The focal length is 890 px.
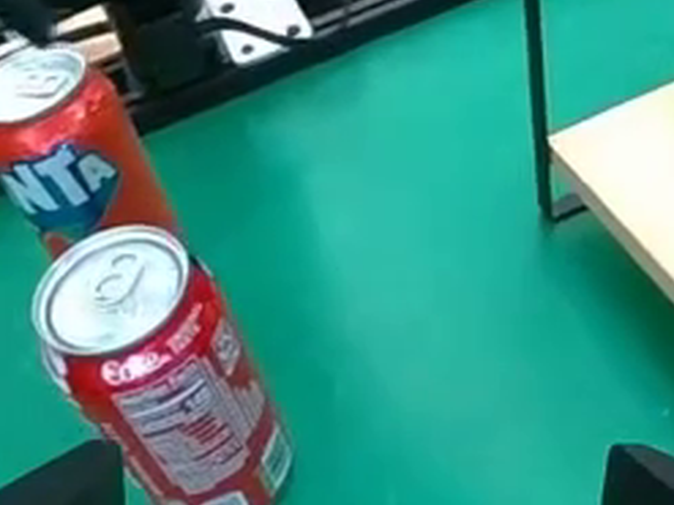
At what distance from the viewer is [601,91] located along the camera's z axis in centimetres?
48.4

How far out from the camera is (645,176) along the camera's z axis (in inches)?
14.72

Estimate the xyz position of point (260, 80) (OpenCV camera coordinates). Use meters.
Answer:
(-0.048, -0.104, 0.549)

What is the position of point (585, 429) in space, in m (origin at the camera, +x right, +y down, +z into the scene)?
(0.098, 0.071, 0.351)

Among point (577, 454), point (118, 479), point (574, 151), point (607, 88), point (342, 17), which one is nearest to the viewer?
point (118, 479)

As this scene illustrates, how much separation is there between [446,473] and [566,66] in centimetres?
25.6

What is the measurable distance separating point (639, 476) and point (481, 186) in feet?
1.192

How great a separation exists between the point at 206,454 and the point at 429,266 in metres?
0.163

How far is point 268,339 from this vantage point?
414 millimetres

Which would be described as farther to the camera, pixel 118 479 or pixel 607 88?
pixel 607 88

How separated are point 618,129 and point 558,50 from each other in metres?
0.135

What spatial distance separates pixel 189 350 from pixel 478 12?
35.3 cm

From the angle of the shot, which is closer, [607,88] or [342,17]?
[607,88]

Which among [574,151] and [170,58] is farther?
[170,58]

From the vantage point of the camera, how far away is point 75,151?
379 millimetres

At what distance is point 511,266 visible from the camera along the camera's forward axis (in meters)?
0.416

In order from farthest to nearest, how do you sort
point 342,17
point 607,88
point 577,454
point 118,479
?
point 342,17, point 607,88, point 577,454, point 118,479

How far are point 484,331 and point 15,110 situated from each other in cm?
22.4

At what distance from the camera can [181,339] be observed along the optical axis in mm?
276

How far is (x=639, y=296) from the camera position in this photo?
390mm

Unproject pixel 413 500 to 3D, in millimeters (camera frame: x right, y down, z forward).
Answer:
(30, 98, 344)

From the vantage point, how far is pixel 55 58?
393mm

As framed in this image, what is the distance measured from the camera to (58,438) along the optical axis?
40.0 cm
